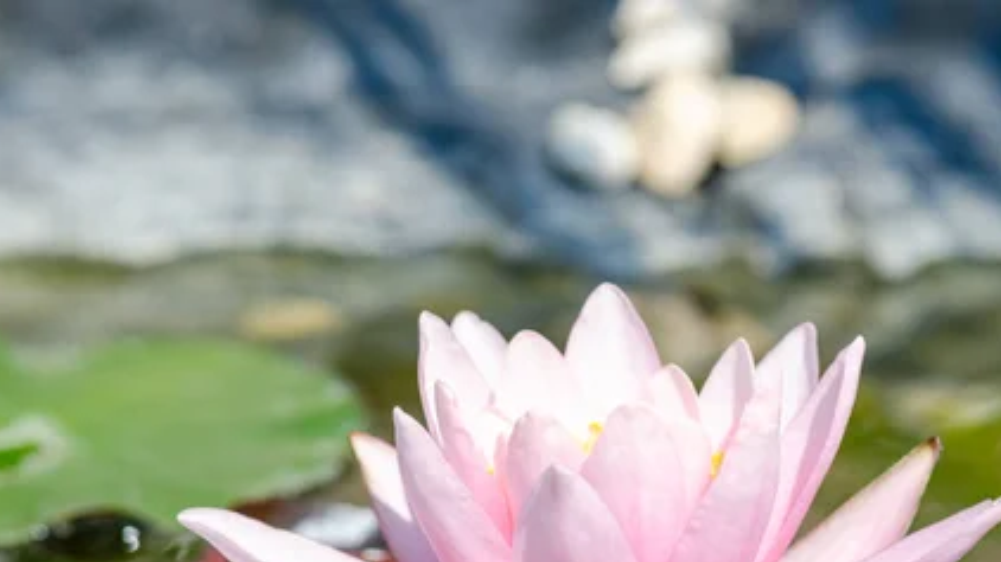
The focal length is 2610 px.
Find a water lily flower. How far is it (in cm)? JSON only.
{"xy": [601, 541], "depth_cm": 33.7}
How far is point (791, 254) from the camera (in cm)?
76.7
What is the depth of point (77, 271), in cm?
78.4
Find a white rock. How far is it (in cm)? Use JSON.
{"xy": [679, 133], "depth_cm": 72.7}
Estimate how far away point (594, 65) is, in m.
0.807
